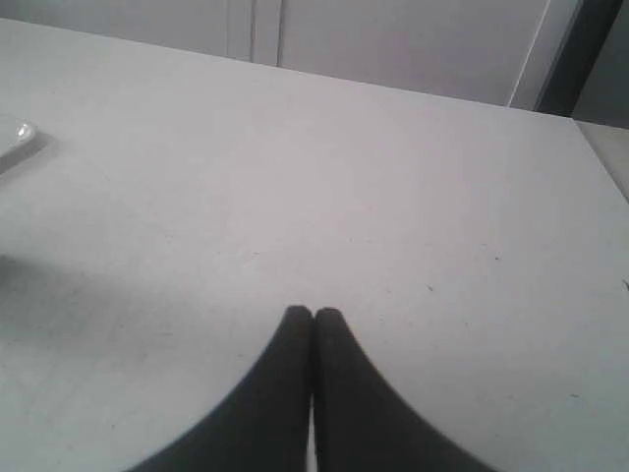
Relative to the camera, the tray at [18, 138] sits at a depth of 46.4 centimeters.
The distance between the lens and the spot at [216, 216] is 41.3 centimeters.
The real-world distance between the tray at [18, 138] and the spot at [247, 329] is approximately 31.4 centimeters.
